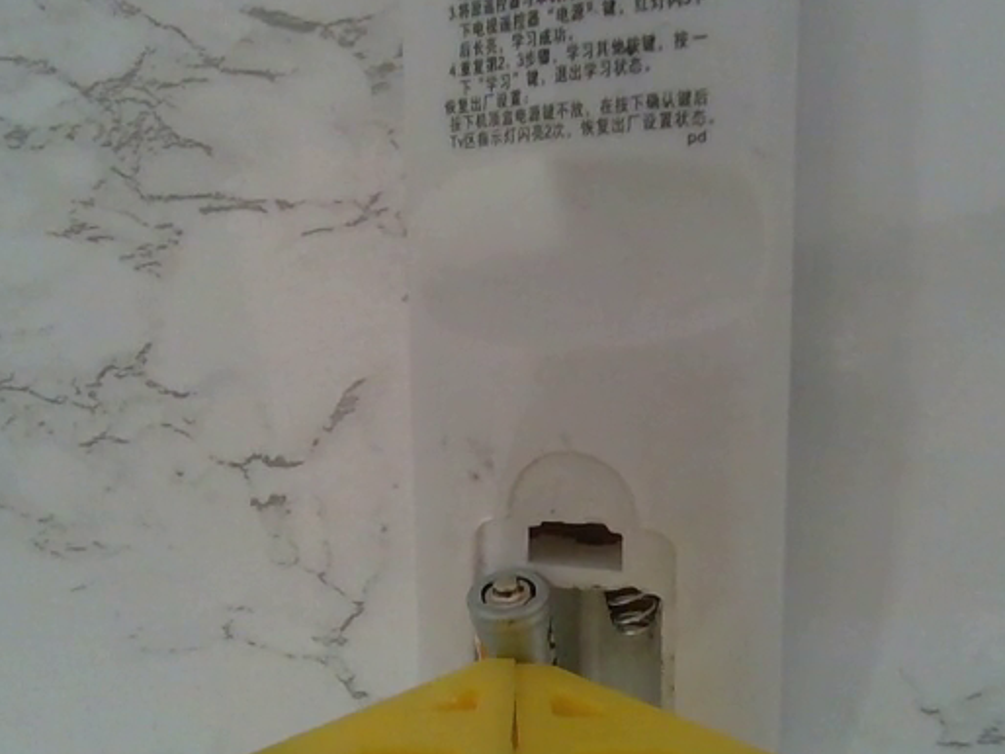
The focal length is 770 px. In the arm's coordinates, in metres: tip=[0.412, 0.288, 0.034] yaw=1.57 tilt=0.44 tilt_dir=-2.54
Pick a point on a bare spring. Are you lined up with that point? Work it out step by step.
Bare spring: at (626, 612)
Spot straight below the gripper: (558, 633)
Offset right in the picture ~ 0.013 m
Offset up in the picture ~ 0.010 m
Picture right, in the arm's axes = (cos(yaw), sin(yaw)) = (cos(1.57), sin(1.57)) = (0.001, 1.000)
Picture up, in the arm's axes = (-sin(yaw), cos(yaw)) = (-1.000, 0.001)
Move = offset right * picture right + offset up * picture up = 0.013 * (0.001, 1.000) + 0.010 * (-1.000, 0.001) = (-0.010, 0.013) m
Goal = tip + move = (0.412, 0.288) + (-0.010, 0.013) = (0.402, 0.301) m
Length of the move = sqrt((-0.010)**2 + 0.013**2) = 0.016 m
Lined up (within 0.02 m)? 0.016 < 0.02, so yes
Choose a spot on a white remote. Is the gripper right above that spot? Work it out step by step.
White remote: at (601, 323)
Spot straight below the gripper: (558, 633)
Offset right in the picture ~ 0.010 m
Offset up in the picture ~ 0.046 m
Picture right, in the arm's axes = (cos(yaw), sin(yaw)) = (cos(1.57), sin(1.57)) = (0.001, 1.000)
Picture up, in the arm's axes = (-sin(yaw), cos(yaw)) = (-1.000, 0.001)
Move = offset right * picture right + offset up * picture up = 0.010 * (0.001, 1.000) + 0.046 * (-1.000, 0.001) = (-0.046, 0.010) m
Goal = tip + move = (0.412, 0.288) + (-0.046, 0.010) = (0.366, 0.298) m
Length of the move = sqrt((-0.046)**2 + 0.010**2) = 0.047 m
Lined up (within 0.02 m)? 0.047 >= 0.02, so no
